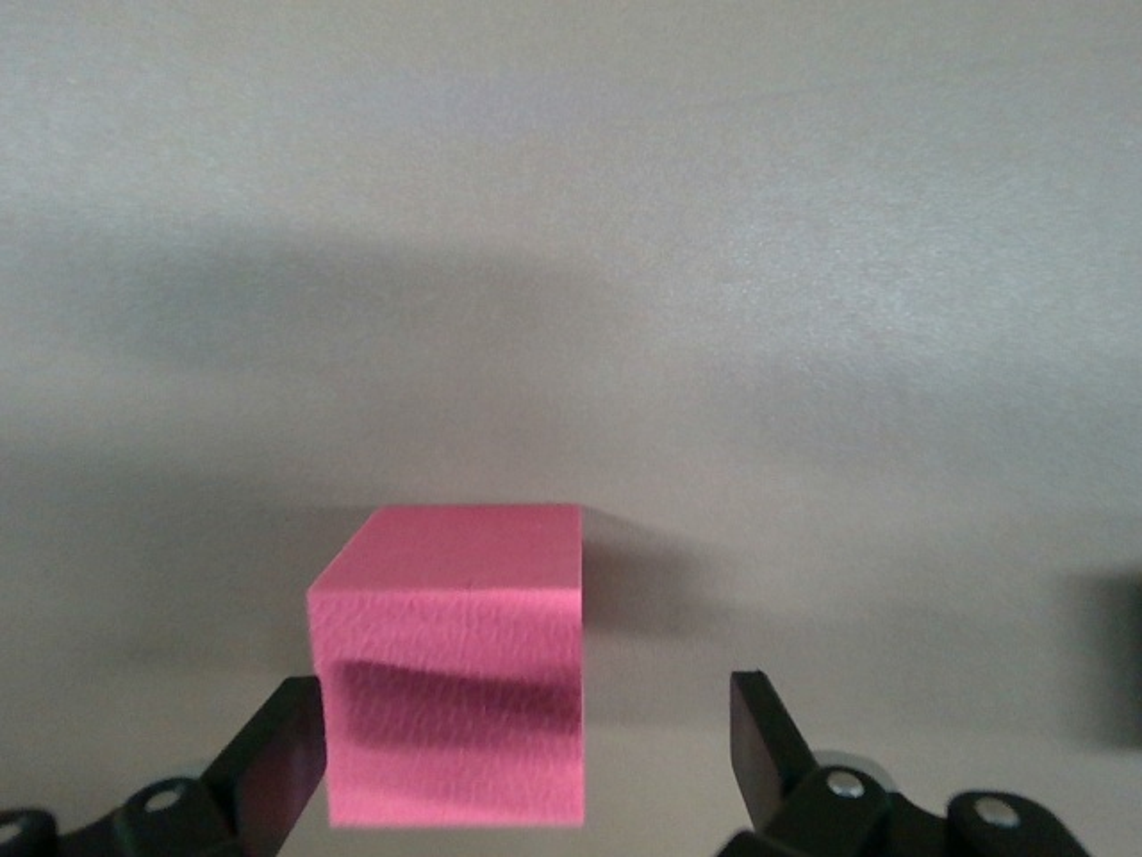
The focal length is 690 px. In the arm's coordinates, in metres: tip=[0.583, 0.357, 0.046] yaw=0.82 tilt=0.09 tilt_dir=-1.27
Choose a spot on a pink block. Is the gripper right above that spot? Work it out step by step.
Pink block: at (446, 615)
Going straight down, the gripper lands at: (529, 682)
Offset right in the picture: about -0.015 m
Offset up in the picture: about 0.024 m
Picture right, in the arm's axes = (cos(yaw), sin(yaw)) = (cos(0.82), sin(0.82)) = (0.682, 0.731)
Picture up, in the arm's axes = (-sin(yaw), cos(yaw)) = (-0.731, 0.682)
Move = offset right * picture right + offset up * picture up = -0.015 * (0.682, 0.731) + 0.024 * (-0.731, 0.682) = (-0.028, 0.005) m
Goal = tip + move = (0.583, 0.357) + (-0.028, 0.005) = (0.555, 0.362) m
Length of the move = sqrt((-0.028)^2 + 0.005^2) = 0.028 m
Lined up (within 0.02 m)? 0.028 >= 0.02, so no
